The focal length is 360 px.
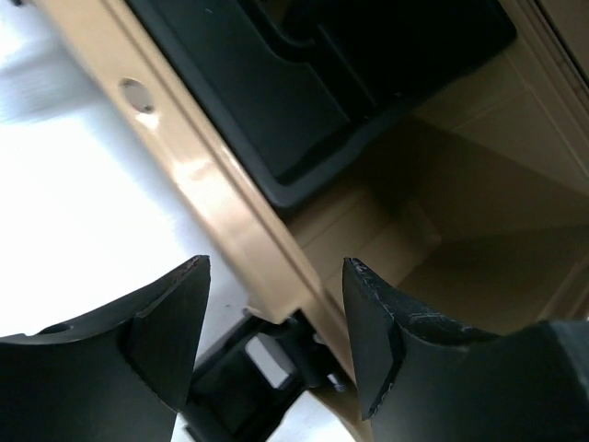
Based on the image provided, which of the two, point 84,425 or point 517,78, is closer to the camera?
point 84,425

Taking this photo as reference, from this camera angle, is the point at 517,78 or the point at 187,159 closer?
the point at 187,159

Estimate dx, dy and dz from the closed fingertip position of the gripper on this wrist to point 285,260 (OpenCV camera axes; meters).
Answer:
(0.005, -0.002, -0.004)

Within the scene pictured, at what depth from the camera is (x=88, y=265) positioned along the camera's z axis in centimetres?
27.3

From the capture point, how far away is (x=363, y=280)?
0.112 m

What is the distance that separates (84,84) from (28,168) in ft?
0.268

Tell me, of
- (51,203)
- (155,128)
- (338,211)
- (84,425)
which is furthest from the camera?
(338,211)

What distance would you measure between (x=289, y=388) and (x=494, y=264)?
0.605ft

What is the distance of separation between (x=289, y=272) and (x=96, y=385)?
8.9cm

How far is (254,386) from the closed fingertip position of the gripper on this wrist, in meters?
0.067

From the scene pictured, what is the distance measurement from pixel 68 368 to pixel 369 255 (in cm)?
31.8

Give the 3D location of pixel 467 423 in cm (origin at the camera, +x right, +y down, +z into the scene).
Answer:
(2.6, 2.8, 5.1)

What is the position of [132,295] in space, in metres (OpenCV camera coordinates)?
(-0.042, 0.019, 0.099)

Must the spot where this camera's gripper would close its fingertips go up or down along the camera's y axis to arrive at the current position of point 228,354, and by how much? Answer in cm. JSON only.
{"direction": "down", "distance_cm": 4.5}

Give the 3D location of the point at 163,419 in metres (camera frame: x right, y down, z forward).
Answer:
(-0.033, 0.052, 0.096)

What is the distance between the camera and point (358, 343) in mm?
112

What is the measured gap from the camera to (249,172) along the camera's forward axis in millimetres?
151

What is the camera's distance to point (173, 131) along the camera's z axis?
0.445 feet

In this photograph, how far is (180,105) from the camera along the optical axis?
13.8cm

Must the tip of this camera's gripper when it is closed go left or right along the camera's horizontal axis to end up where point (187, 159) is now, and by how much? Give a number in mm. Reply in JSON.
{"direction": "left", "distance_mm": 32}

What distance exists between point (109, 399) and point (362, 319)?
68mm

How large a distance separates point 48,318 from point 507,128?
34.6 centimetres

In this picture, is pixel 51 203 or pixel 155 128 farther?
pixel 51 203

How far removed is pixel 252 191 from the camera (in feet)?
0.470

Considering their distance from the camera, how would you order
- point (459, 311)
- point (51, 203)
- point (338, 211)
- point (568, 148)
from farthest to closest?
point (338, 211) → point (51, 203) → point (459, 311) → point (568, 148)

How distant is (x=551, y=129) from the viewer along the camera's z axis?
0.710 ft

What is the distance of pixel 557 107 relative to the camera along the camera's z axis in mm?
209
